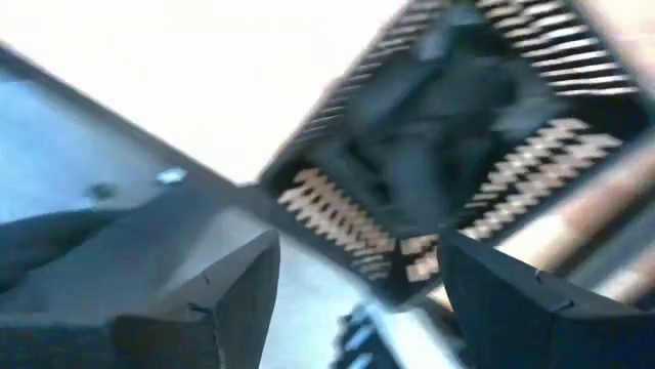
Prompt: The spot at pixel (484, 341) and the spot at pixel (625, 279): which is further from the camera?
Options: the spot at pixel (625, 279) | the spot at pixel (484, 341)
Response: the spot at pixel (625, 279)

Prompt: quick q: the spot at pixel (582, 301) under 10cm from the cam?
Options: Yes | No
Response: Yes

Prompt: Give the depth of the spot at pixel (498, 227) relative to the camera.
Options: 17cm | 9cm | 35cm | 72cm
Response: 17cm

Prompt: Camera distance of the spot at pixel (505, 172)?
Options: 18cm | 8cm
Response: 18cm

Prompt: Does the spot at pixel (466, 140) or the spot at pixel (406, 235) sit farther from the camera?
Options: the spot at pixel (466, 140) | the spot at pixel (406, 235)
Response: the spot at pixel (406, 235)

Prompt: how far is the spot at pixel (406, 235) from the spot at pixel (582, 301) in real life
Options: 23cm | 6cm | 15cm | 9cm
Response: 15cm

Prompt: Based on this photo, what's the distance between the spot at pixel (484, 341) and the spot at pixel (505, 172)?
Options: 60cm | 133cm | 13cm | 28cm
Response: 13cm

